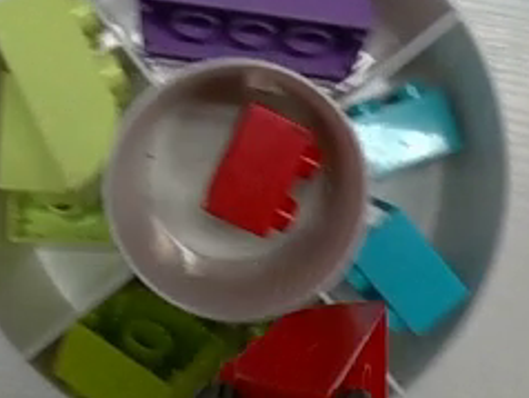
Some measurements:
> If the lime-green lego near 61,76 is nudged a bit to the right in the camera view, does the horizontal gap between it and the red lego near 274,154 shrink? Return JSON.
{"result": "yes"}
> Quick one: tapping the red lego near 274,154 to move it nearer the lime-green lego near 61,76. left or right side, as seen in the image? Return JSON.
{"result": "right"}
